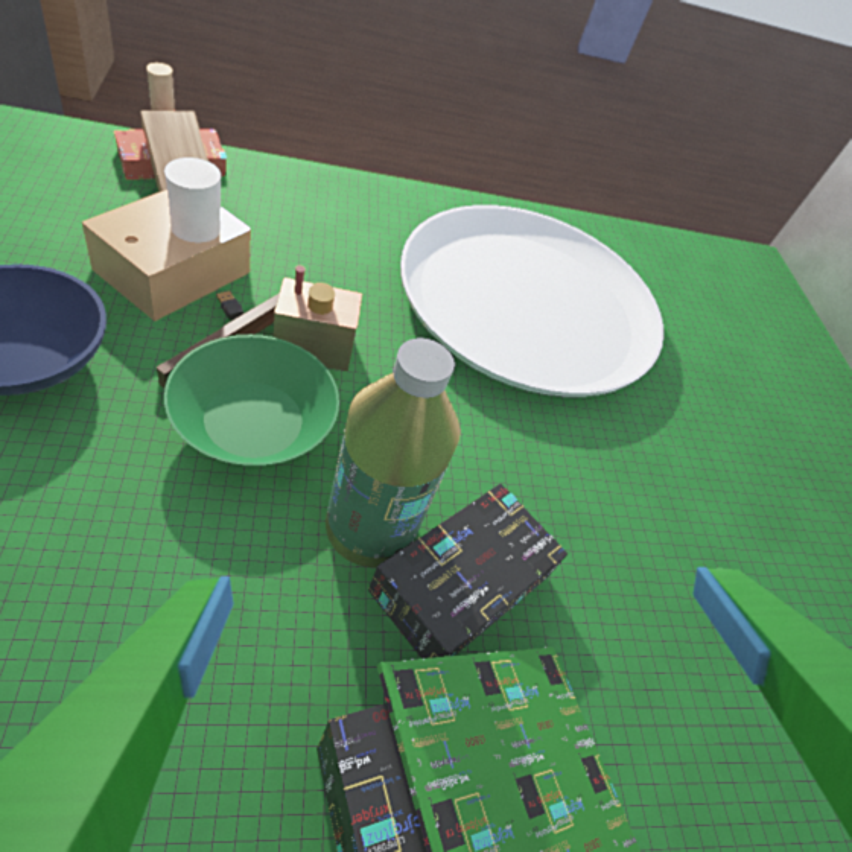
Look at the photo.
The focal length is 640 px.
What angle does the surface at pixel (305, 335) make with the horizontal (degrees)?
90 deg.

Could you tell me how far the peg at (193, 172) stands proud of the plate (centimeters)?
5.1 centimetres.

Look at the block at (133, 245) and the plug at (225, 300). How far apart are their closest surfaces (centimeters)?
1.0 centimetres.

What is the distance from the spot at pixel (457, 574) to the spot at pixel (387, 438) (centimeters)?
11.9 centimetres.

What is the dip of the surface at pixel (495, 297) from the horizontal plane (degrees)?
0 deg.

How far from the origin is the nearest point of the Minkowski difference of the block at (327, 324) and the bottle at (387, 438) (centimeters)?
11.7 centimetres.

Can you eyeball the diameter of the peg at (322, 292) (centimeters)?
2.1 centimetres.

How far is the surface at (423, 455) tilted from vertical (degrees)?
30 deg.

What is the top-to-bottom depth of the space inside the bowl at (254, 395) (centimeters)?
2.8 centimetres.

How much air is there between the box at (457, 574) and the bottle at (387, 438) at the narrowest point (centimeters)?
0.5 centimetres.

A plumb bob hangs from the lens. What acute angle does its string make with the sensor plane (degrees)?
50 deg.

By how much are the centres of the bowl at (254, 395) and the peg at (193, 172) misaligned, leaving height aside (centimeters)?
18.3 centimetres.

